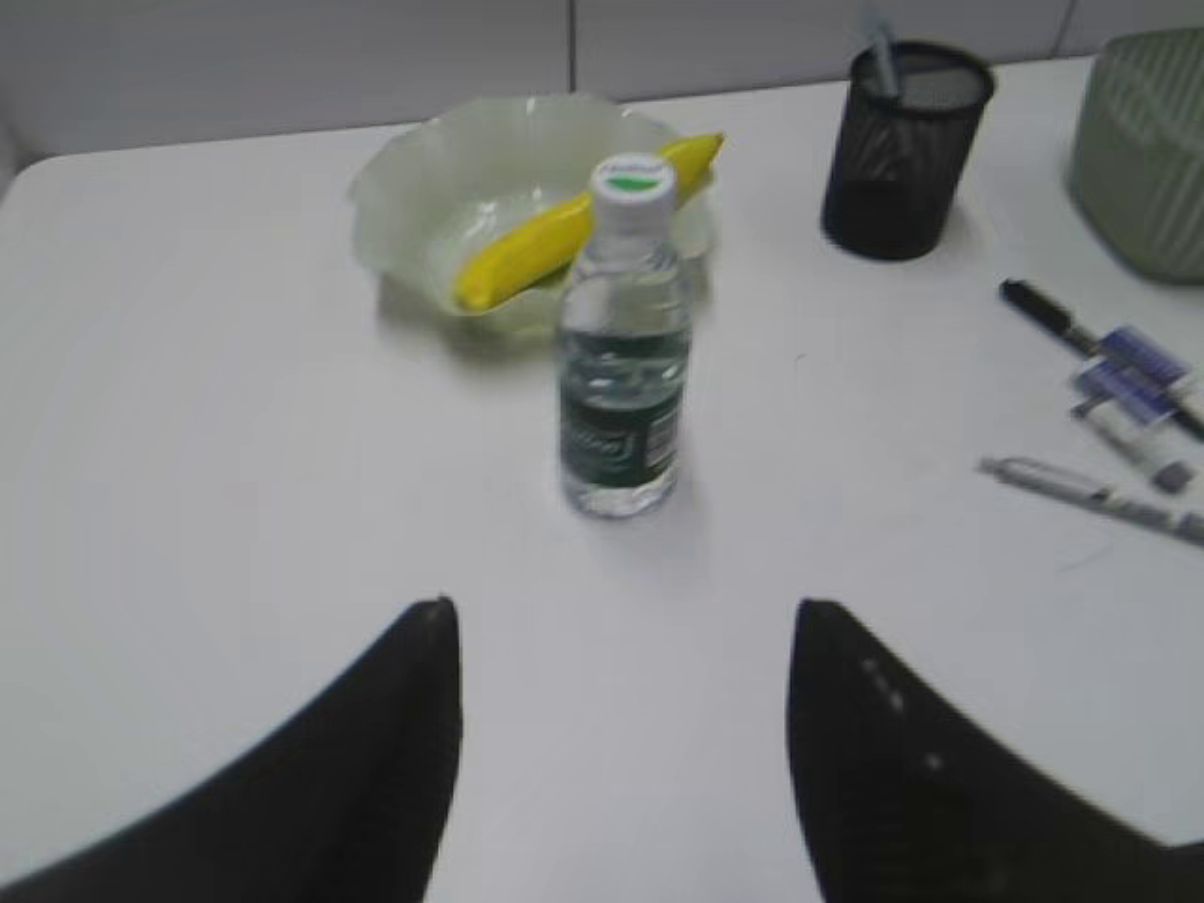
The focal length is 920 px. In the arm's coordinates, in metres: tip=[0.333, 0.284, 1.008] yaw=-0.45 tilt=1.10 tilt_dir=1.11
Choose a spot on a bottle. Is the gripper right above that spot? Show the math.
Bottle: at (625, 315)
Going straight down, the gripper lands: below the picture
Gap right in the picture ~ 0.007 m
Gap up in the picture ~ 0.213 m
Picture right, in the arm's axes = (cos(yaw), sin(yaw)) = (cos(-0.45), sin(-0.45)) = (0.900, -0.435)
Picture up, in the arm's axes = (-sin(yaw), cos(yaw)) = (0.435, 0.900)
Move = gap right * picture right + gap up * picture up = 0.007 * (0.900, -0.435) + 0.213 * (0.435, 0.900) = (0.099, 0.189) m
New position = tip + move = (0.333, 0.284) + (0.099, 0.189) = (0.432, 0.473) m
Distance to move = sqrt(0.099**2 + 0.189**2) = 0.213 m
Lined up (within 0.02 m)? 0.213 >= 0.02, so no
